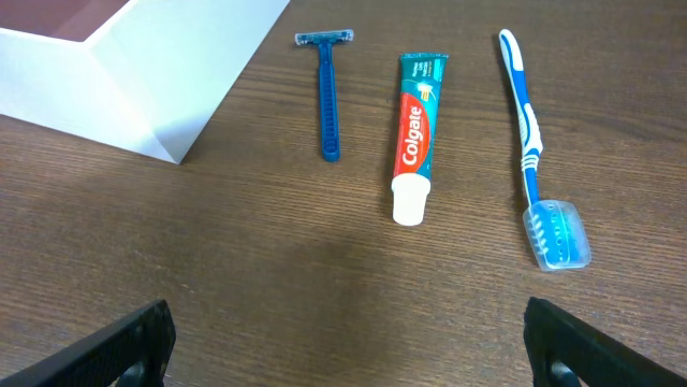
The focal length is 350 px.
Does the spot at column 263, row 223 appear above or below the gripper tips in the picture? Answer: above
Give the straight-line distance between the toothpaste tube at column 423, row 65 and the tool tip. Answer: 20.9 cm
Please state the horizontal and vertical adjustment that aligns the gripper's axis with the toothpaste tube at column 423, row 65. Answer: right by 5.9 cm / up by 5.0 cm
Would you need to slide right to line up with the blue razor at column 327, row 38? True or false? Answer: false
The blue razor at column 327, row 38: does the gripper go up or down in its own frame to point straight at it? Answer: up
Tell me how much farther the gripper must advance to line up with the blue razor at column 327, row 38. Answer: 23.4 cm
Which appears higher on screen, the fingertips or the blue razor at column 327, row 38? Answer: the blue razor at column 327, row 38
